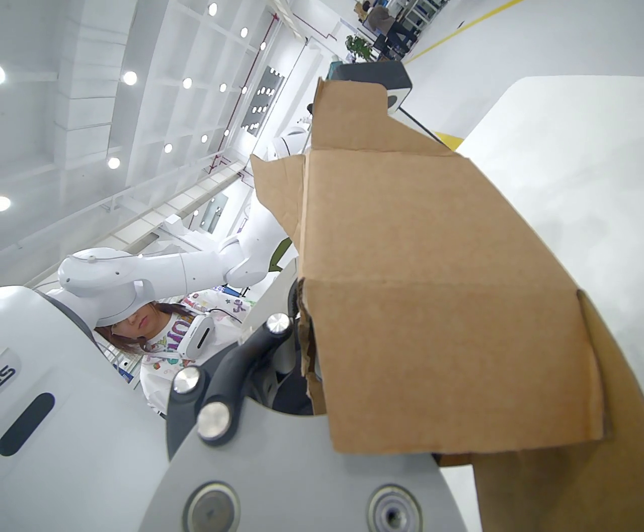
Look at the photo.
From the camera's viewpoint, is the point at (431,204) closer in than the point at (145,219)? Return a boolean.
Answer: true
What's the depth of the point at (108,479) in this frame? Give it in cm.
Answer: 27 cm
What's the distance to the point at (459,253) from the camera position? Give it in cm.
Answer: 7 cm
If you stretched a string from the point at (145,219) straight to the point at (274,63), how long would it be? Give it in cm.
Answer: 504 cm
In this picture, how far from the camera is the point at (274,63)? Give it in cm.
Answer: 596 cm
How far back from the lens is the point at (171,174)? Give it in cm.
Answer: 581 cm
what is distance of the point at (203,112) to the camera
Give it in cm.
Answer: 562 cm
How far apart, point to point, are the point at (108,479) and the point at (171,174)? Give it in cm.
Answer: 679 cm
